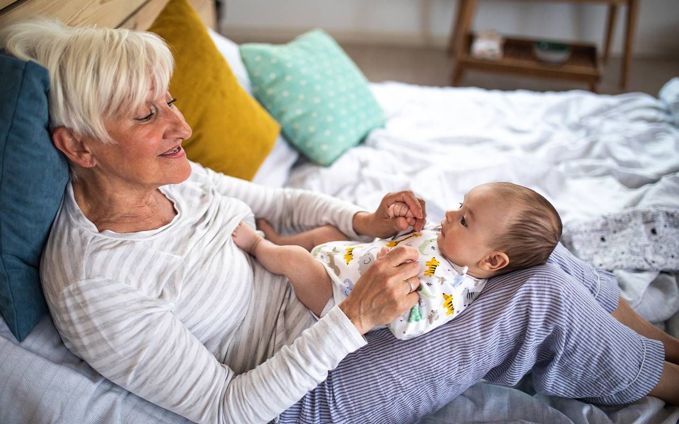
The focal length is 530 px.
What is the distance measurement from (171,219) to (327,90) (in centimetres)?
98

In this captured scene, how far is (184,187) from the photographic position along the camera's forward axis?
1.28m

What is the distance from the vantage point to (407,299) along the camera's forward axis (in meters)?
1.04

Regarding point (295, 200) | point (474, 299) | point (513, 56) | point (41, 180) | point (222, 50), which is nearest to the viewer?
point (41, 180)

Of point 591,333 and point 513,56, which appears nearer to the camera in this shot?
point 591,333

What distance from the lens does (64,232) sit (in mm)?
1001

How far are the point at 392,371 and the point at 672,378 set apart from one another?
25.1 inches

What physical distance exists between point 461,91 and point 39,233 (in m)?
1.87

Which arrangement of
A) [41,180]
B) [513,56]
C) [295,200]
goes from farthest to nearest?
[513,56], [295,200], [41,180]

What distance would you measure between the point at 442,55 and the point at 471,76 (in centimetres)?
36

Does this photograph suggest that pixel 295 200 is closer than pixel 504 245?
No

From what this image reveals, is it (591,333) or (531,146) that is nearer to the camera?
(591,333)

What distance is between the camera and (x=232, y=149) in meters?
1.63

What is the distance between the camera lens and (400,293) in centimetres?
103

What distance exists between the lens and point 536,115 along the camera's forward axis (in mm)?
2160

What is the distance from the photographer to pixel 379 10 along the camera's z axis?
392 cm

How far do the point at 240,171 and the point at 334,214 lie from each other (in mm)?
389

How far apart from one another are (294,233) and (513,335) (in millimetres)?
713

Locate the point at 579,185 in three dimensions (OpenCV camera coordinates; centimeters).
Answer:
(79, -9, 173)

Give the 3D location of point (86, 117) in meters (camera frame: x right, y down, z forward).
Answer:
(-0.46, -0.17, 0.95)

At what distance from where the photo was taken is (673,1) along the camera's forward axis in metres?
3.63

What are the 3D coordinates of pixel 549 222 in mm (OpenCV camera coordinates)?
(432, 22, 1087)

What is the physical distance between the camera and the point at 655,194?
1587 mm
